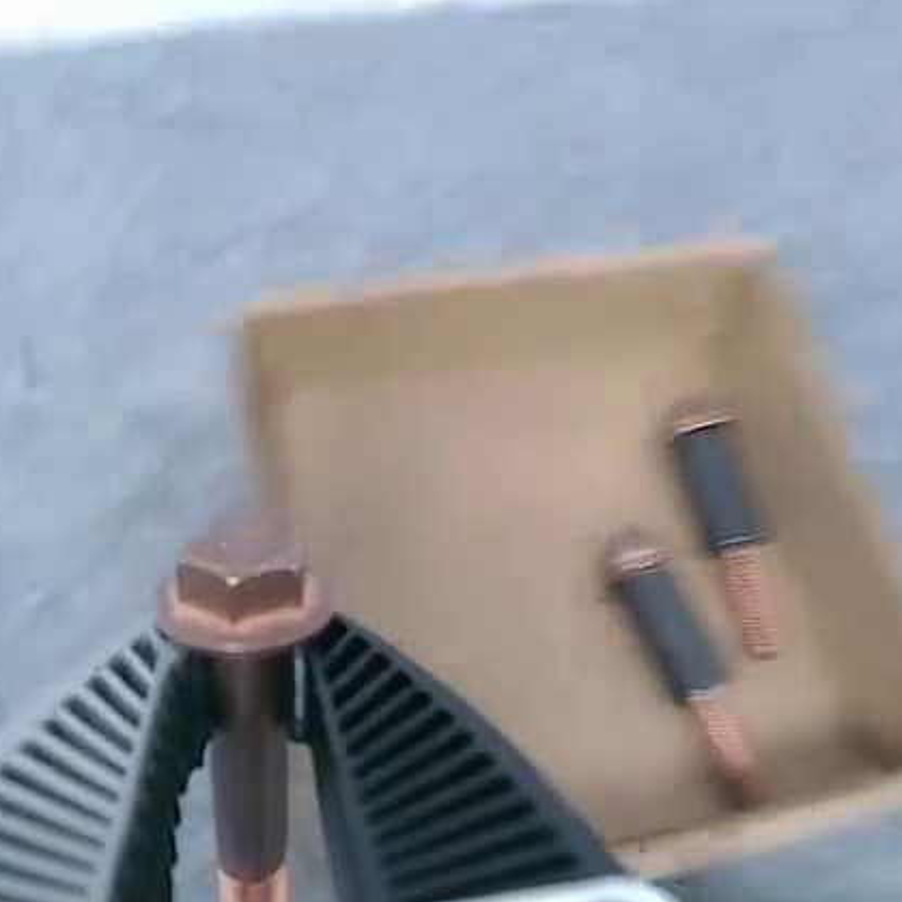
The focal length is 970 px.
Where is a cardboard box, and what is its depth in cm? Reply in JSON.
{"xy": [455, 431], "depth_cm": 28.2}
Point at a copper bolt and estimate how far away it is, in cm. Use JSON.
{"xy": [240, 599], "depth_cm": 10.7}
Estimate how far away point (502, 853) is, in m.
0.09
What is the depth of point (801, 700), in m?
0.26
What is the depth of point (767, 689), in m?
0.26
